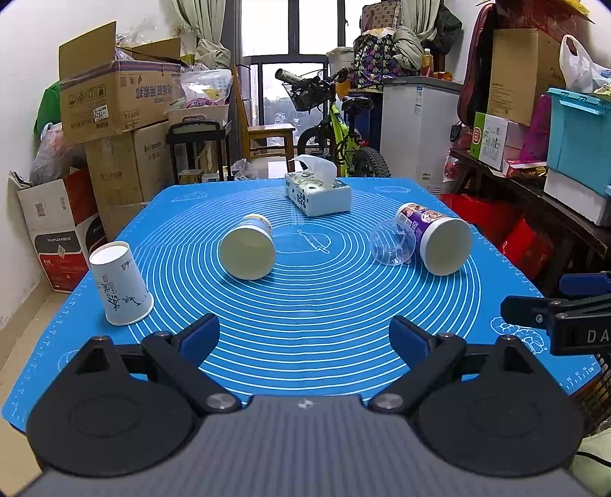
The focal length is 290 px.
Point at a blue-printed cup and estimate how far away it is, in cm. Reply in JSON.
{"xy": [249, 247], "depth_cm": 32.8}
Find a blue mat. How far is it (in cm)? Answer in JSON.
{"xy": [306, 306], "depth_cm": 30.8}
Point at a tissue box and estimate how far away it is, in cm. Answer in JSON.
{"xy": [318, 191], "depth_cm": 48.7}
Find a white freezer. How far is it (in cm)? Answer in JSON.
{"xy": [418, 130], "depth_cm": 133.0}
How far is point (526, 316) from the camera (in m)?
0.131
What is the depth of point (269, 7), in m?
2.189
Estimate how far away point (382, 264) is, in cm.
37.9
